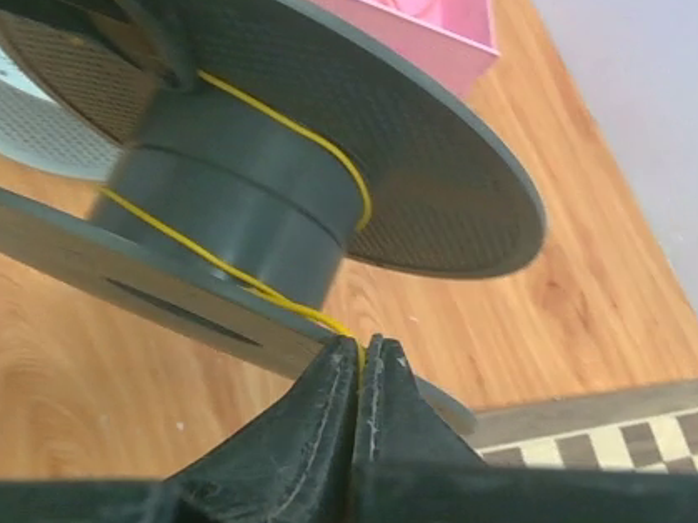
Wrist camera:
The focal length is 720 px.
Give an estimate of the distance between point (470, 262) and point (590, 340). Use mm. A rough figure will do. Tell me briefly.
Just about 340 mm.
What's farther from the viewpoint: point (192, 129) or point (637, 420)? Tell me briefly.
Probably point (637, 420).
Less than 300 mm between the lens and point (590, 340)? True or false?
False
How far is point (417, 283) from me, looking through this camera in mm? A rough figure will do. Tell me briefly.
502 mm.
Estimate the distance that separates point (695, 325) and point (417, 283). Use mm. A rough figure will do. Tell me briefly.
It's about 285 mm.
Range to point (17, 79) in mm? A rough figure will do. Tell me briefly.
That's 367 mm.
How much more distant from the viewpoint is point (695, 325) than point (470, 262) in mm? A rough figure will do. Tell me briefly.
Approximately 366 mm.
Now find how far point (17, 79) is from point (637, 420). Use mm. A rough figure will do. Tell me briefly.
Straight line: 447 mm.
